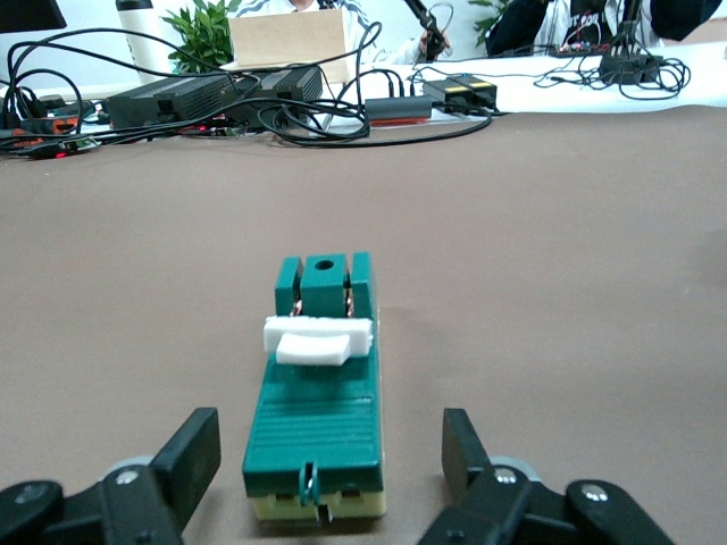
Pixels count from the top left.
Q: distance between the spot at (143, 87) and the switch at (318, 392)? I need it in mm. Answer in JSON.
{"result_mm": 731}
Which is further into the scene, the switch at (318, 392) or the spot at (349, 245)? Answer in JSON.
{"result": "spot at (349, 245)"}
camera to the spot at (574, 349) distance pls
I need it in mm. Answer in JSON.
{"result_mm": 210}
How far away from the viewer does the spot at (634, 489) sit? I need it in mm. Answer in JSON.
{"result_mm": 150}
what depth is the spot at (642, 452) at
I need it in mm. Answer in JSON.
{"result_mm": 161}
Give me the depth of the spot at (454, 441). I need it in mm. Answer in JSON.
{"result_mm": 132}
